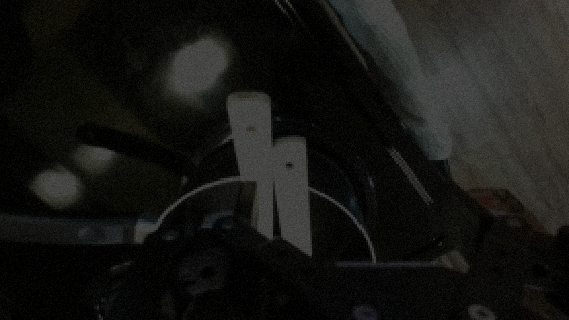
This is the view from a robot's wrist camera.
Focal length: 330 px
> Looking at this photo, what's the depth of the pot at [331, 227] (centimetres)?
37.8
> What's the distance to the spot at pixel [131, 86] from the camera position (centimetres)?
33.5
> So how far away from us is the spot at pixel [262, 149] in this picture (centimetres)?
20.7
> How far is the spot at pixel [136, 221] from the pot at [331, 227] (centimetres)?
20.7
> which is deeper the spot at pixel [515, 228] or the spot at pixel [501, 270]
spot at pixel [515, 228]
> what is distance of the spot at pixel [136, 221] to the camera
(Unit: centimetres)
30.3
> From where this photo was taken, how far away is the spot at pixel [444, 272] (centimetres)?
9.3
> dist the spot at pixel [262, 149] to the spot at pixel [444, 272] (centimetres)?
13.5
